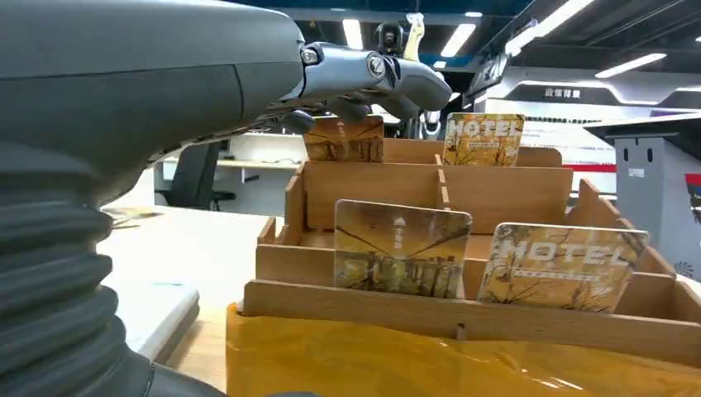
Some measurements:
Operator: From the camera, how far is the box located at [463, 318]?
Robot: ~5.6 inches
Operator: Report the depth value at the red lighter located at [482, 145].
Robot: No red lighter in view, so I can't say.
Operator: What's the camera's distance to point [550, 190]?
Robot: ~9.4 inches
